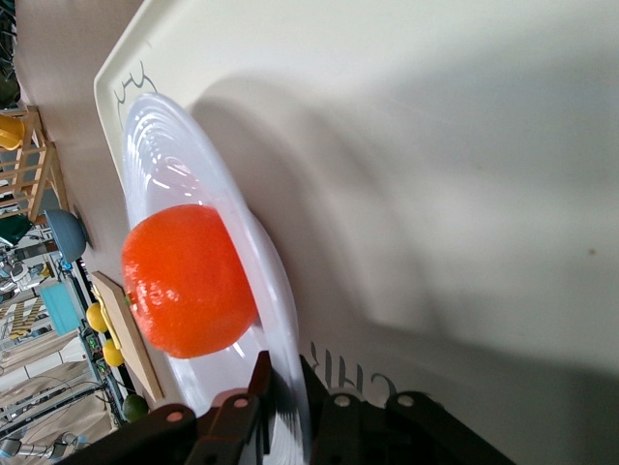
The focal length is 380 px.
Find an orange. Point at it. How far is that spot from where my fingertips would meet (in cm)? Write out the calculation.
Where the fingertips would meet: at (287, 370), depth ≈ 16.4 cm
Orange: at (190, 295), depth ≈ 15.7 cm
Forward = object depth - fingertip depth = 15.7 - 16.4 = -0.7 cm
Right of the fingertips ≈ -4.0 cm
Down from the fingertips ≈ -3.4 cm
Distance = sqrt(forward^2 + right^2 + down^2) = sqrt((-0.7)^2 + (-4.0)^2 + (-3.4)^2) = 5.3 cm
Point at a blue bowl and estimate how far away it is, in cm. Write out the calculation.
Position in the image: (70, 234)
Edge pixels: (59, 210), (79, 257)
Apparent span = sqrt((79 - 59)^2 + (257 - 210)^2) = 51 px
Actual span ≈ 11.5 cm
Depth = focal length * actual span / apparent span = 380 * 11.5 / 51 = 85.7 cm
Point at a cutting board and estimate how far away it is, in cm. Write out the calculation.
Position in the image: (133, 351)
Edge pixels: (103, 274), (154, 400)
Apparent span = sqrt((154 - 103)^2 + (400 - 274)^2) = 136 px
Actual span ≈ 28.3 cm
Depth = focal length * actual span / apparent span = 380 * 28.3 / 136 = 79.1 cm
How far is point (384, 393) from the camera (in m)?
0.157
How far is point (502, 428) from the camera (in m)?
0.115
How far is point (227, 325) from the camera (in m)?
0.164
